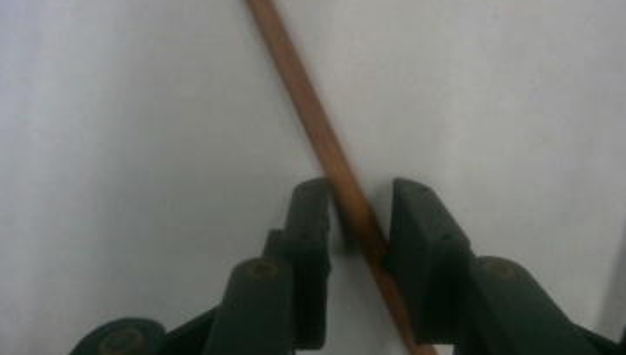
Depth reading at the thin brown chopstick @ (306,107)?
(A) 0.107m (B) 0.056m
A

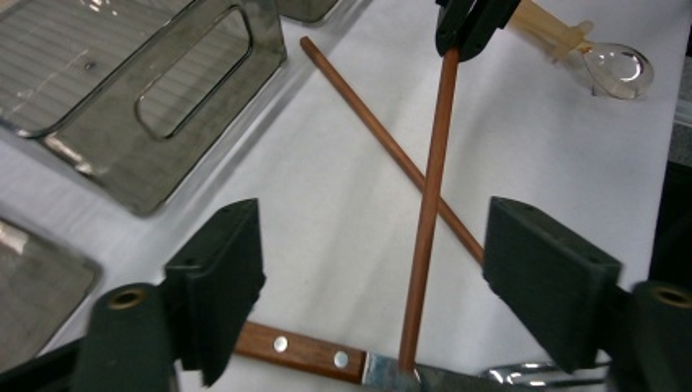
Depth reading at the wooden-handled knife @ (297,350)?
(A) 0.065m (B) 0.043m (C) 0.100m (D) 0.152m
D

